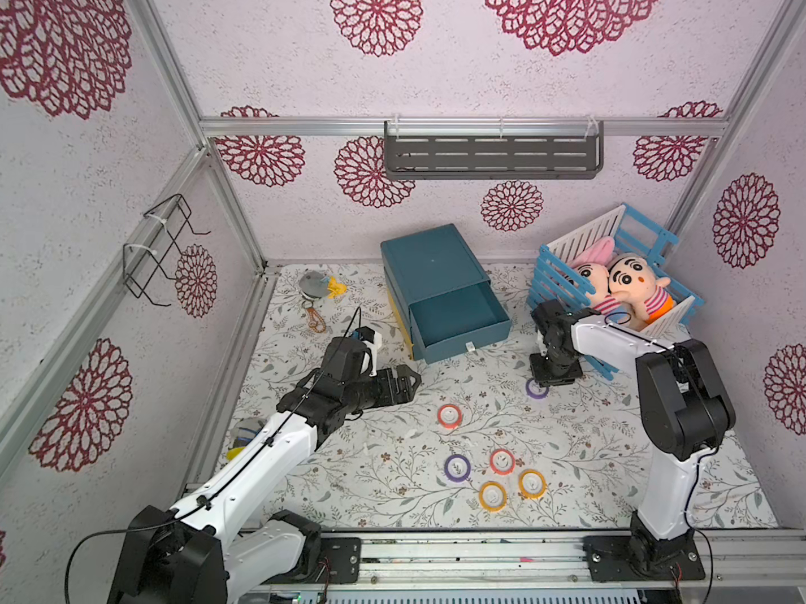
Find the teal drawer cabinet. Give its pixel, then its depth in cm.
(443, 299), 86.4 cm
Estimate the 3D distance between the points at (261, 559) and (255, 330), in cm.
66.6
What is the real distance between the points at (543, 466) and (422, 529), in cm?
27.2
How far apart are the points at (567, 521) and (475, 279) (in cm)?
50.6
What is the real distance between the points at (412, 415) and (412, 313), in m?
0.245
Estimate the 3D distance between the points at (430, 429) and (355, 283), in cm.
48.8
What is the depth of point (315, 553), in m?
0.681
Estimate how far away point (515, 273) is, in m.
1.223
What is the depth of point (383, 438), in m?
0.905
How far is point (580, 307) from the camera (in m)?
0.967
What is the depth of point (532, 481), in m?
0.846
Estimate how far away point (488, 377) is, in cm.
99.9
